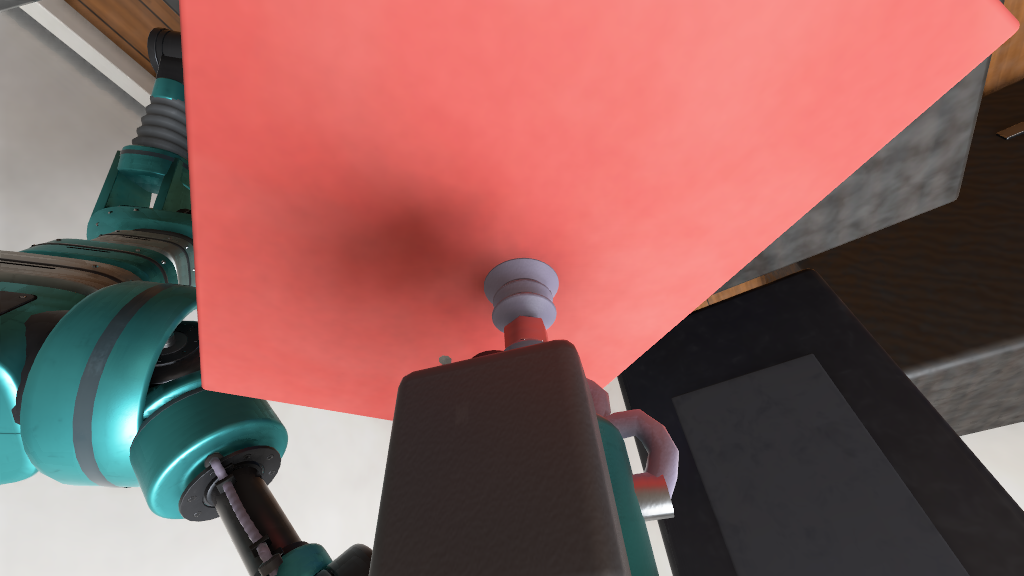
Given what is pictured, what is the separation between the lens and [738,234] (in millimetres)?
125

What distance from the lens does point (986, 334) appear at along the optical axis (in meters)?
1.023

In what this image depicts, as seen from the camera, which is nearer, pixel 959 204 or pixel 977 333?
pixel 977 333

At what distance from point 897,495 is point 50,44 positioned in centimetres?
208.4

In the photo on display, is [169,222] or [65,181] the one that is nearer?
[169,222]

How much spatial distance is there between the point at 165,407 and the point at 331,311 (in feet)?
0.986

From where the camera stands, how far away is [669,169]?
0.353 ft

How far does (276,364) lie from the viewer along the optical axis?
0.159 meters

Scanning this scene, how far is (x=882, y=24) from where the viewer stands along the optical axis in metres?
0.086

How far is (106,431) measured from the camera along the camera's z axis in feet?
1.023

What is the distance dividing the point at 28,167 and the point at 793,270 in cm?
221.4

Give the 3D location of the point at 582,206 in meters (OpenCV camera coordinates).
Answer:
(0.020, -0.023, 0.114)

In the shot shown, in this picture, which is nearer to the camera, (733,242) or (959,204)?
(733,242)

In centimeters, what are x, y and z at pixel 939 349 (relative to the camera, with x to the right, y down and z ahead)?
(110.5, 15.9, 105.4)

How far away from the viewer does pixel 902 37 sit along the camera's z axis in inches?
3.47

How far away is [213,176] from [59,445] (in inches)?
14.49

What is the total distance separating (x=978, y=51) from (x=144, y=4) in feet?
5.388

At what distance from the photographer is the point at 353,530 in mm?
1277

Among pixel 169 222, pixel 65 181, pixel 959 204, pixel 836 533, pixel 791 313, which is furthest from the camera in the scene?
pixel 959 204

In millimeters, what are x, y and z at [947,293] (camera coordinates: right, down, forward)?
(1192, 15, 1116)

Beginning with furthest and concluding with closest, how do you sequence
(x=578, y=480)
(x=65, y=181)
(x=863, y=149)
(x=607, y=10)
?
(x=65, y=181) > (x=863, y=149) > (x=607, y=10) > (x=578, y=480)

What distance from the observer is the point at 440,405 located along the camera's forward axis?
6.4cm

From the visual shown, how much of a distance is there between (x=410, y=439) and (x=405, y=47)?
0.251 ft
